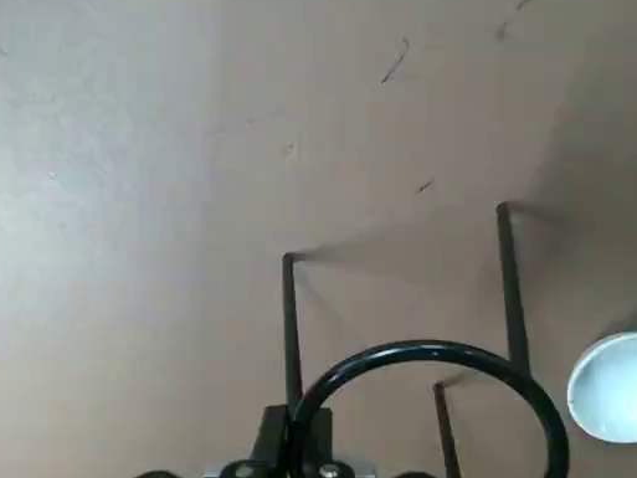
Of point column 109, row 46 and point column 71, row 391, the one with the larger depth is point column 71, row 391.
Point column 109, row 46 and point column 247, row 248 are 0.116 m apart.
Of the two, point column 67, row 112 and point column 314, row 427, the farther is point column 67, row 112.
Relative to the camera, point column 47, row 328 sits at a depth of 0.285 m.
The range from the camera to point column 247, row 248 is 0.255 m.
